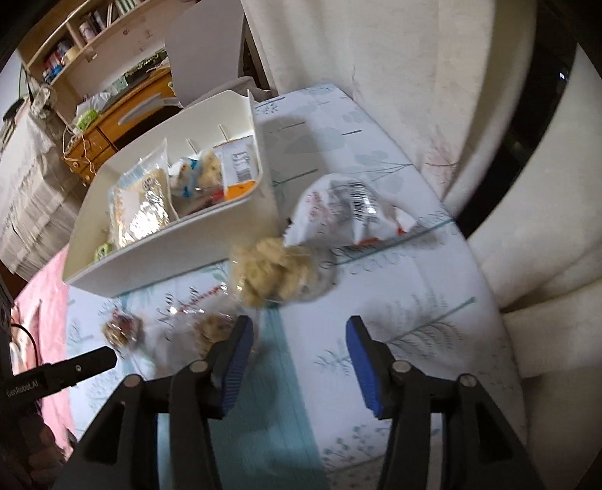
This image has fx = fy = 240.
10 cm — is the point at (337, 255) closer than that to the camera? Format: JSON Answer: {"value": false}
